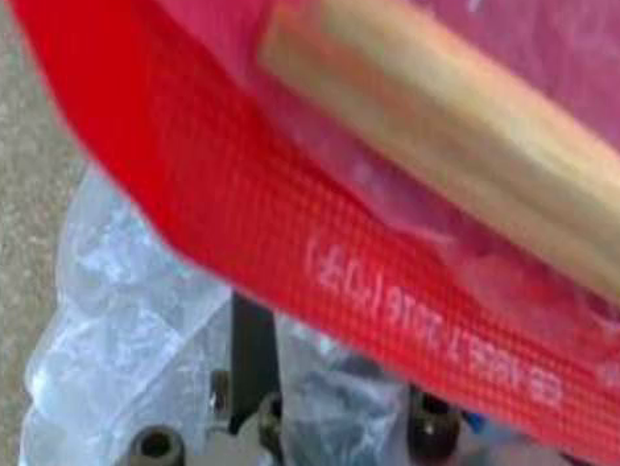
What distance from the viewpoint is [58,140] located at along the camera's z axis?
0.373 m

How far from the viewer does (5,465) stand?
32.1 cm

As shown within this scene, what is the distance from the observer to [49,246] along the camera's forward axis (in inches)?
13.93

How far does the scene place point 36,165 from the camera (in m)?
0.367

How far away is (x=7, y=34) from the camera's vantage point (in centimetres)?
39.1
